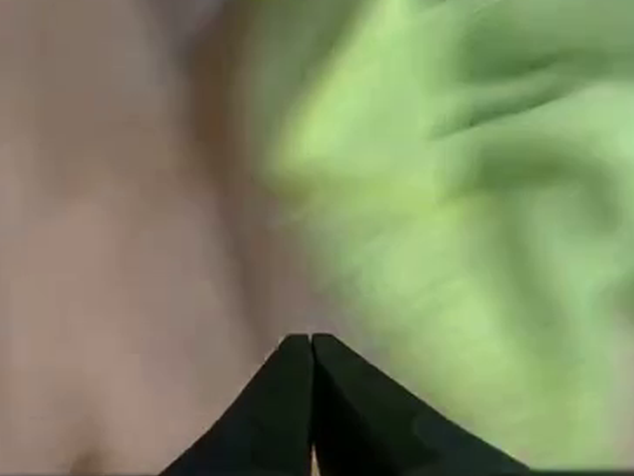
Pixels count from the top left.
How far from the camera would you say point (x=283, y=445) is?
0.062 metres.
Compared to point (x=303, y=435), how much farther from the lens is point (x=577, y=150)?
0.107 metres.
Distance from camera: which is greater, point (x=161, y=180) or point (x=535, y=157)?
Point (x=161, y=180).
